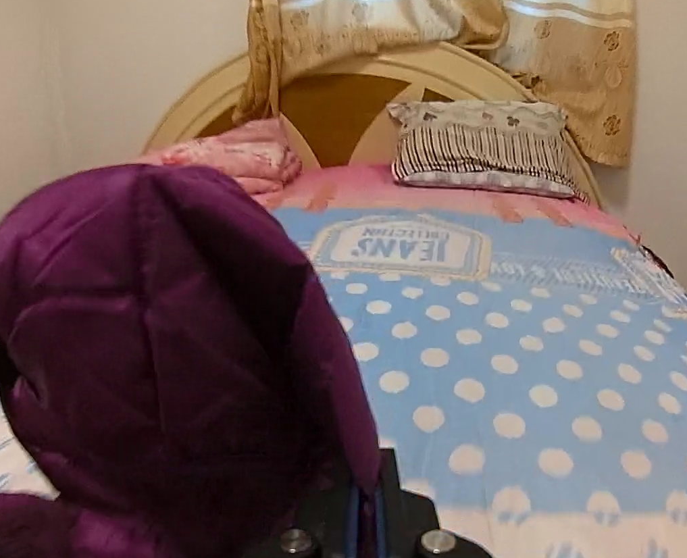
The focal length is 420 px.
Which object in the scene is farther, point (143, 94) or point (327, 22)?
point (143, 94)

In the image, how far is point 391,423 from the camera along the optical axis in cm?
33.1

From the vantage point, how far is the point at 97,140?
1722 mm

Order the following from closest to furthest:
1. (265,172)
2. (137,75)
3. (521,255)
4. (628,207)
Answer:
(521,255)
(265,172)
(628,207)
(137,75)

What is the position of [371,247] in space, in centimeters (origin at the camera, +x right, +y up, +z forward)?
(4.8, 5.4, 70.8)

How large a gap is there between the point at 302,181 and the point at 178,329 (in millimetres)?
1214

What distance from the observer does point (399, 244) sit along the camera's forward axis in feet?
2.36

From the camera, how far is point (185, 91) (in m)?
1.52

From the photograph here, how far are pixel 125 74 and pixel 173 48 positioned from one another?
11.51 inches

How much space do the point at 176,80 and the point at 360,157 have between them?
868 millimetres

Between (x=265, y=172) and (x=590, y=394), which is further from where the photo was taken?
(x=265, y=172)

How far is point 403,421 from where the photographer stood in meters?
0.33

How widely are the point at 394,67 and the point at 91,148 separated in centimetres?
148.5

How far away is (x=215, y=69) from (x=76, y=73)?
87.2 cm

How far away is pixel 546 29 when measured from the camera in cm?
117.3

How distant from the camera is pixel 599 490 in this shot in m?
0.24

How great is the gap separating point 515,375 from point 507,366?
1.5cm

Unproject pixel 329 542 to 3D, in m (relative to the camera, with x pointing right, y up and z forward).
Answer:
(-0.003, -0.050, 0.069)

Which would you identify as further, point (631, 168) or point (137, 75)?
point (137, 75)

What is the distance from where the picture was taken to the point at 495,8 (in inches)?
43.87

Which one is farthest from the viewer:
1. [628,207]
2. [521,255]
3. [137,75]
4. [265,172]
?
[137,75]

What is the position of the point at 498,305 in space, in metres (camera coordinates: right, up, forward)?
(0.199, -0.030, 0.508)

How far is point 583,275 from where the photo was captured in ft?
1.95
